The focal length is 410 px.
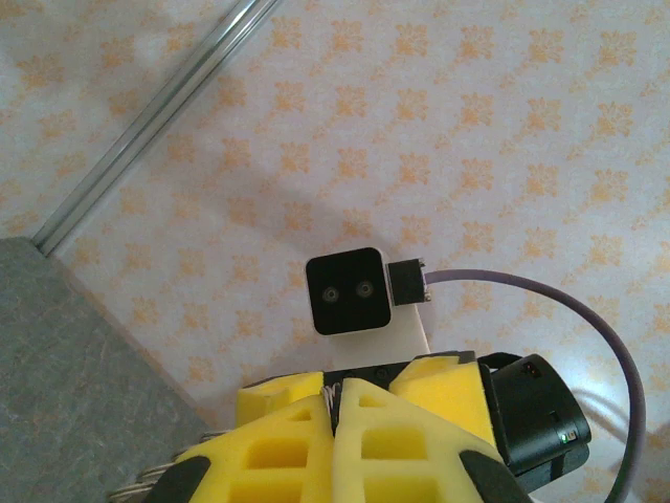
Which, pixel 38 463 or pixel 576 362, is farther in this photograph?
pixel 576 362

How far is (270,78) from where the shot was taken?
2.094ft

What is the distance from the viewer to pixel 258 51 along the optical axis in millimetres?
634

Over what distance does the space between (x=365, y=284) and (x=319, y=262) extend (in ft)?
0.087

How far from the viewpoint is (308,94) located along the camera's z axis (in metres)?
0.636

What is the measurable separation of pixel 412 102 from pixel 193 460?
2.062ft

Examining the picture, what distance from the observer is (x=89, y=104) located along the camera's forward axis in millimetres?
539

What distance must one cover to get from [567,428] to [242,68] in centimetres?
62.6

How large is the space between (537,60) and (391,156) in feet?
0.811

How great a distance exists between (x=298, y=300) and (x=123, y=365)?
0.288 meters

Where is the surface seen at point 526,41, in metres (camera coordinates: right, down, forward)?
(0.282, -0.304, 0.587)

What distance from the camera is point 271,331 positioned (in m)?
0.695

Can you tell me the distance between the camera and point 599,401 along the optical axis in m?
0.652

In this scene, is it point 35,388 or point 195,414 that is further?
point 195,414

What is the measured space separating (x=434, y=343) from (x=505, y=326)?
0.371 feet

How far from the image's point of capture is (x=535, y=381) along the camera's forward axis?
0.235 metres

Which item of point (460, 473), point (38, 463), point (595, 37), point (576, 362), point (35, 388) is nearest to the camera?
point (460, 473)

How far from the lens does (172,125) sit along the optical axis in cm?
66.2

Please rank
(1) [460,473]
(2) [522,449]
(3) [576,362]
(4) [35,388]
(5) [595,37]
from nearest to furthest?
(1) [460,473] < (2) [522,449] < (4) [35,388] < (5) [595,37] < (3) [576,362]

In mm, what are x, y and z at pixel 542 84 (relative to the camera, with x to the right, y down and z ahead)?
(309, -244, 592)

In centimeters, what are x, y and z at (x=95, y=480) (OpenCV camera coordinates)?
(-27.2, 26.4, 47.3)

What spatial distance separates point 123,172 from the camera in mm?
677

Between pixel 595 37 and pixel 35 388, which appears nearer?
pixel 35 388
